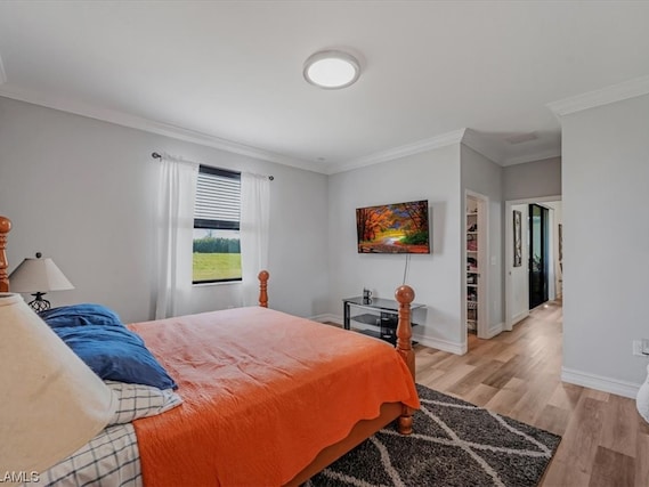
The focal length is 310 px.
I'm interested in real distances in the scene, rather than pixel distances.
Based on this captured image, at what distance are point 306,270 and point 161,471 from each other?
12.6ft

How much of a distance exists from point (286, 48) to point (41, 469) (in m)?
2.36

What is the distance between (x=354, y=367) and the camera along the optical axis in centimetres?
180

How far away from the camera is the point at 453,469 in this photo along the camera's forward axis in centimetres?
179

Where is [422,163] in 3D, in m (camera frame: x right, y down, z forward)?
(1.27, -1.03, 4.00)

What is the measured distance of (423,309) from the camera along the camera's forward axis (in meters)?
3.99

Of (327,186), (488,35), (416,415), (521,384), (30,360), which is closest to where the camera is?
(30,360)

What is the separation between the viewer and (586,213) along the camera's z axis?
280cm

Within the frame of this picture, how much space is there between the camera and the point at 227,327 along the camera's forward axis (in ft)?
8.29

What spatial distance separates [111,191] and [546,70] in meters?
4.00

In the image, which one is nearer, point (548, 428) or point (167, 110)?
point (548, 428)

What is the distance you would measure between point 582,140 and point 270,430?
348 centimetres

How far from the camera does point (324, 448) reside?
1574 mm

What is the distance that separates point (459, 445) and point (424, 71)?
105 inches

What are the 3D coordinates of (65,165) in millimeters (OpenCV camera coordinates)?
(-2391, -716, 2898)

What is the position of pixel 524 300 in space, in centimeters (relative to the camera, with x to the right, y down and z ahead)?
(359, 103, 553)

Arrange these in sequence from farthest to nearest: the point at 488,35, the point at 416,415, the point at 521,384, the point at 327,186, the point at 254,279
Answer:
the point at 327,186, the point at 254,279, the point at 521,384, the point at 416,415, the point at 488,35

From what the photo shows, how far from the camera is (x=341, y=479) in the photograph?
1.72 metres

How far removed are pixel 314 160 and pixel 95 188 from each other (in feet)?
9.28

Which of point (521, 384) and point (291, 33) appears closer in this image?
point (291, 33)

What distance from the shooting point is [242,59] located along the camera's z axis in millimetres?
2259

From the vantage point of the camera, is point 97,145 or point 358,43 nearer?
point 358,43

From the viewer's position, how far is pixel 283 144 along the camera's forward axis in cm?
406
